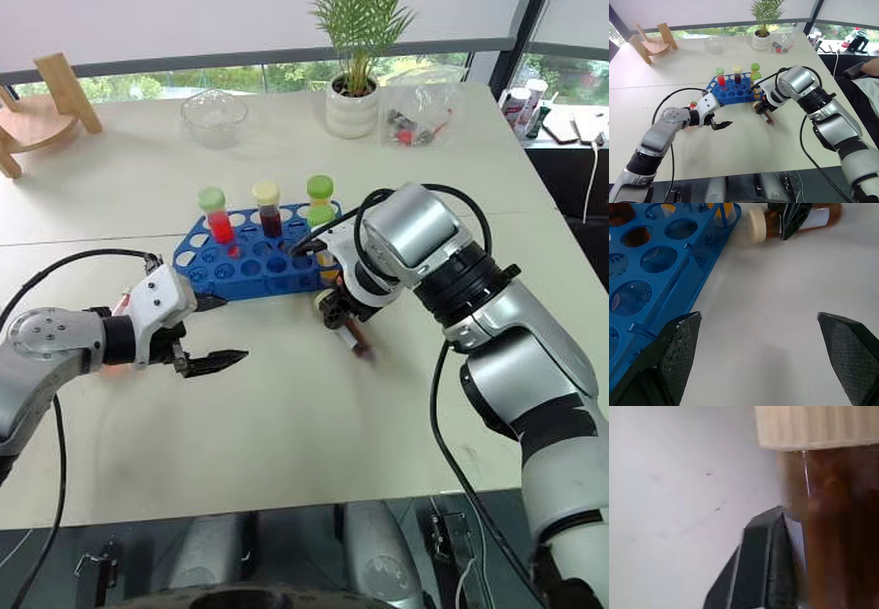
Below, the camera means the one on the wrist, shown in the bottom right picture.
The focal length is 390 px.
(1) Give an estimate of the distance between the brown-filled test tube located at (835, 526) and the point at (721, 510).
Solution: 4.6 centimeters
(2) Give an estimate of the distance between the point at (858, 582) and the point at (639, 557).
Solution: 7.6 centimeters
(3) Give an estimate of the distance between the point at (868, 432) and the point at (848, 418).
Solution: 0.5 centimeters
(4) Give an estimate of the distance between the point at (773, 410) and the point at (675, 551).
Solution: 6.5 centimeters
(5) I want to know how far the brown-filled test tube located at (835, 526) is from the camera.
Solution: 8.1 centimeters
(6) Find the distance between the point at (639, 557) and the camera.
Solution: 13.2 centimeters
